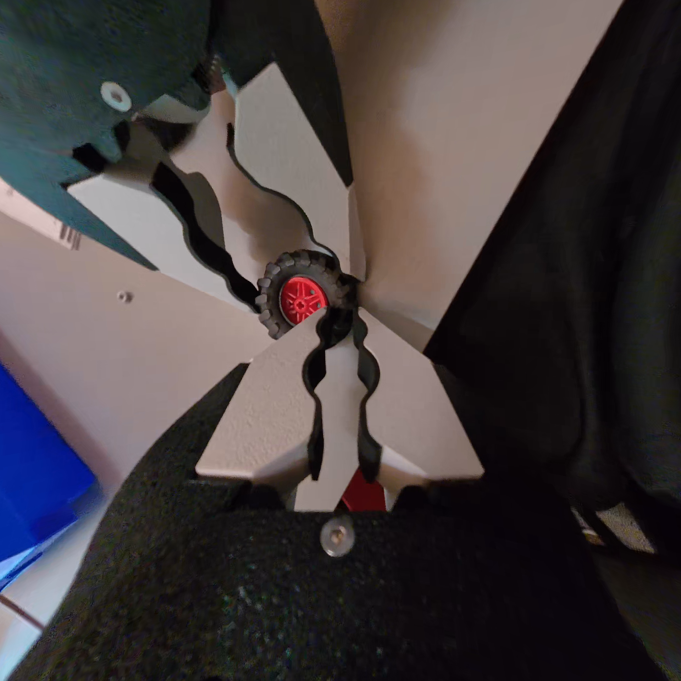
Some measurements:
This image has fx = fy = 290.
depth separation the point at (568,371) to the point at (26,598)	4 in
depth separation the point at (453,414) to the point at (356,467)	4 in
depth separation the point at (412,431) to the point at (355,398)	4 in
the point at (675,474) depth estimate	6 in
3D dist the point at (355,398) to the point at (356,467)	2 in
